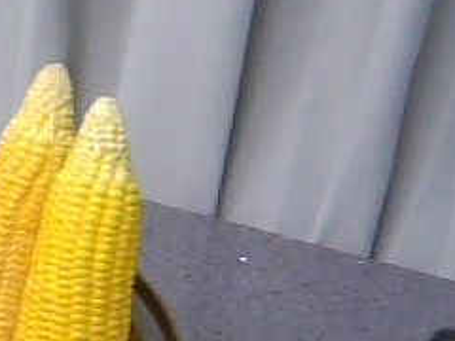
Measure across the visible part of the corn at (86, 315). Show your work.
Physical span ≈ 4.6 cm
Edge pixels: (21, 306), (130, 321)
Span in pixels = √((130 − 21)² + (321 − 306)²) = 110 px
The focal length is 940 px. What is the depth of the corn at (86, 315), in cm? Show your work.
Distance = focal length × physical span ÷ span in pixels = 940 × 4.6 ÷ 110 = 39.3 cm
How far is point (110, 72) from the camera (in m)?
0.756
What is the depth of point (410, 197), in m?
0.720
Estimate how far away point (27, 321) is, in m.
0.391
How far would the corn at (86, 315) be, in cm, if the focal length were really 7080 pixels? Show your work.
Distance = focal length × physical span ÷ span in pixels = 7080 × 4.6 ÷ 110 = 296.1 cm
